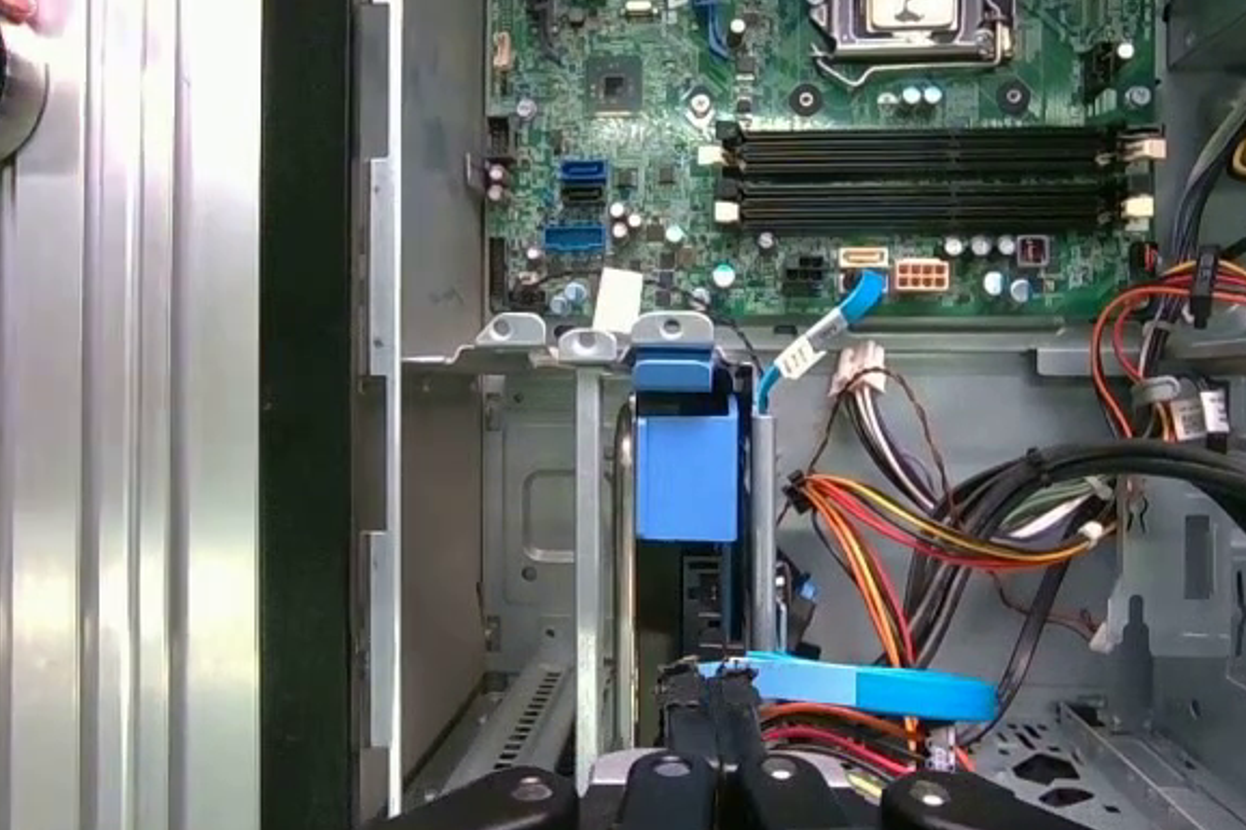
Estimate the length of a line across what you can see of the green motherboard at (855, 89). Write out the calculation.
True span: about 24.7 cm
Edge pixels: (488, 89), (1152, 89)
Span in pixels = 1152 - 488 = 664 px
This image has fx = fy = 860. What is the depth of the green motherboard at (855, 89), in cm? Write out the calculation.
Distance from the camera = focal length * true span / span in pixels = 860 * 24.7 / 664 = 32.0 cm
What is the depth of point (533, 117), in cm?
32.8
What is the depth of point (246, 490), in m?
0.355
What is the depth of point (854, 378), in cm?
31.4
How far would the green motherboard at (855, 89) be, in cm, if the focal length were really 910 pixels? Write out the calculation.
Distance from the camera = focal length * true span / span in pixels = 910 * 24.7 / 664 = 33.9 cm
